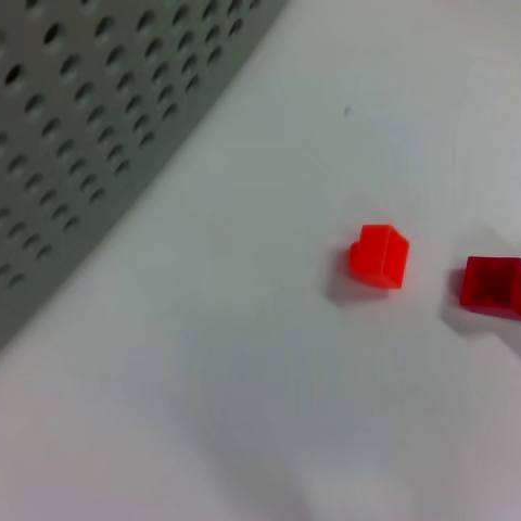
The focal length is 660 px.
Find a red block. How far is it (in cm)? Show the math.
Location: (376, 259)
Endpoints: (371, 285), (382, 225)
Size in pixels = √((382 - 371)² + (285 - 225)²) = 61 px
Actual size ≈ 1.9 cm
Distance = focal length × actual size / size in pixels = 660 × 1.9 / 61 = 20.6 cm
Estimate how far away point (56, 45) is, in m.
0.12
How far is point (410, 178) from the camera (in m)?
0.22
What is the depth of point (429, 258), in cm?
21.0
